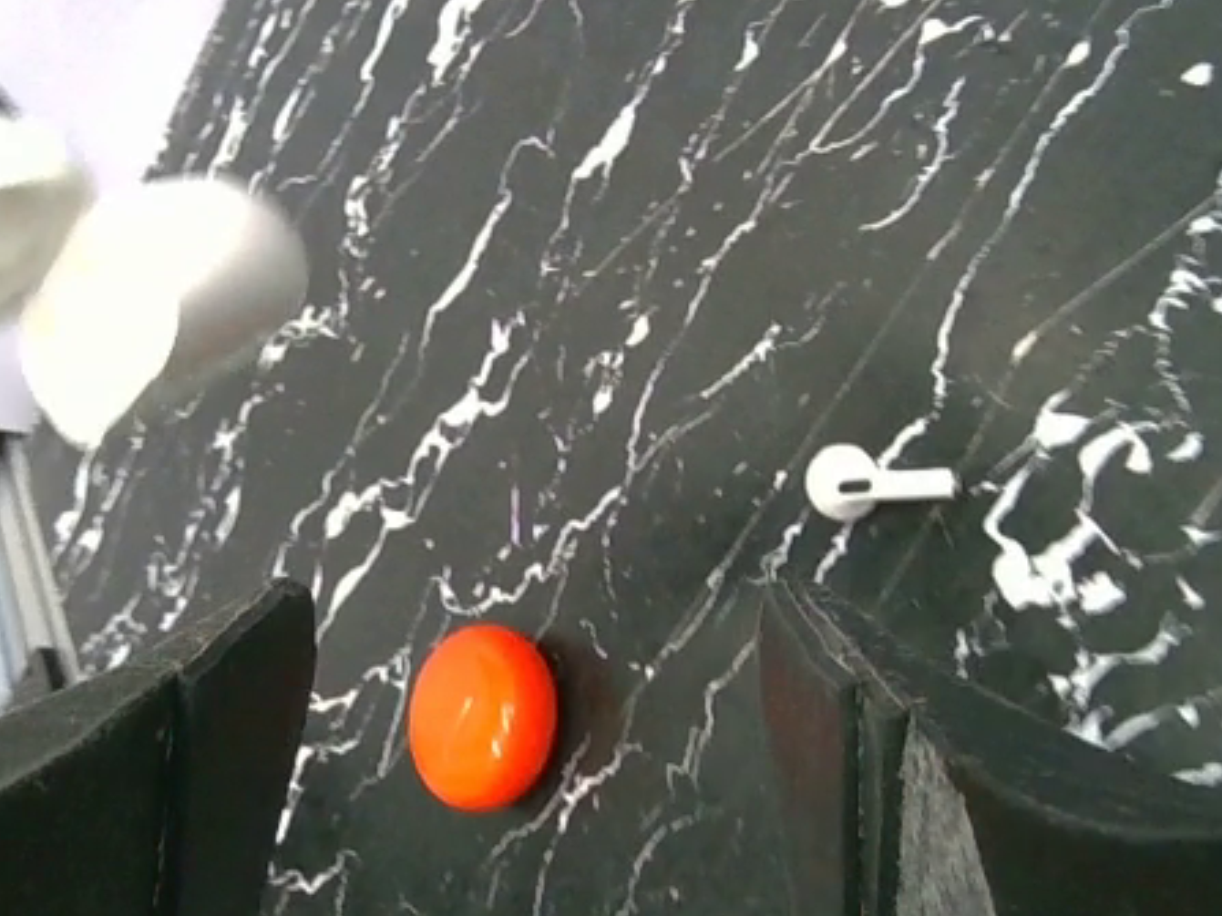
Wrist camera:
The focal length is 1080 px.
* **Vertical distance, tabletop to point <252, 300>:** 5.8 inches
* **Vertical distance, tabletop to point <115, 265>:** 6.5 inches
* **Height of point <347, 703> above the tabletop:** 0.0 inches
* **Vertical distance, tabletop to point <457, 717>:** 0.9 inches
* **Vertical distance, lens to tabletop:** 8.1 inches
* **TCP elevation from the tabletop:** 4.2 inches
